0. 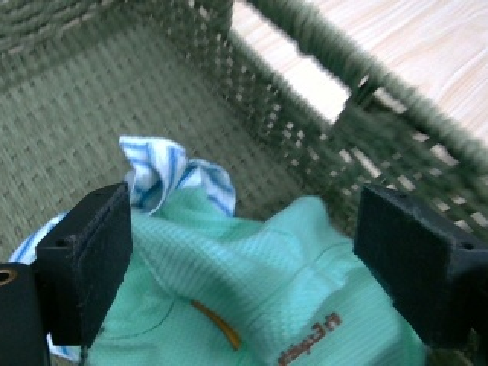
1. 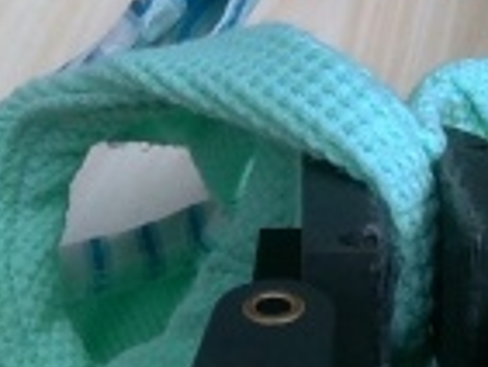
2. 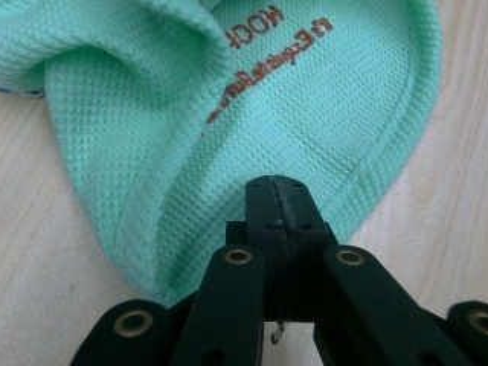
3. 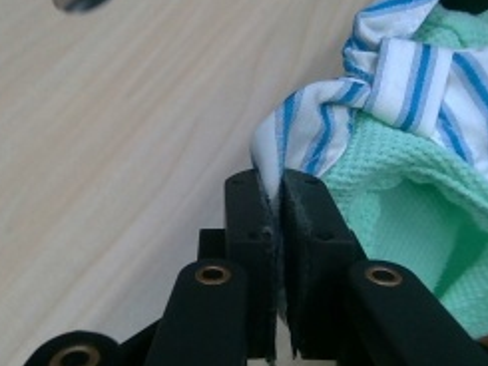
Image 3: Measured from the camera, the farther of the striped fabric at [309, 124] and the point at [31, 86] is the point at [31, 86].
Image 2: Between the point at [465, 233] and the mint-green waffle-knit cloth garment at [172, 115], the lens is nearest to the mint-green waffle-knit cloth garment at [172, 115].
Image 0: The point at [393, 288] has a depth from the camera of 8.8 cm.
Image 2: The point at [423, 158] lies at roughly 13.1 cm from the camera.
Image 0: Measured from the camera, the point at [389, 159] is 14.4 cm away.
